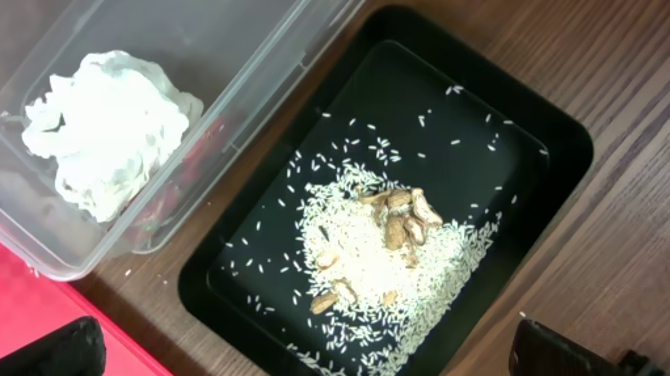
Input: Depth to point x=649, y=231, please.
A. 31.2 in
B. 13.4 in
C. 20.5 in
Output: B. 13.4 in
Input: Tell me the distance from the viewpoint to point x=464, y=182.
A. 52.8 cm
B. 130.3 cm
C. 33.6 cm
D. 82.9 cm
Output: C. 33.6 cm
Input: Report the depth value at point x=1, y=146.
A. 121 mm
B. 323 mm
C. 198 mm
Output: B. 323 mm
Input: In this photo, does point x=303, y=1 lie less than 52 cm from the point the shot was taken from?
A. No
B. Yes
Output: B. Yes
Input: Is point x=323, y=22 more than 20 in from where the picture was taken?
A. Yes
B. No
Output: B. No
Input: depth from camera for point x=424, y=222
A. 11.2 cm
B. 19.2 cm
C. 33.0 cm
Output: C. 33.0 cm
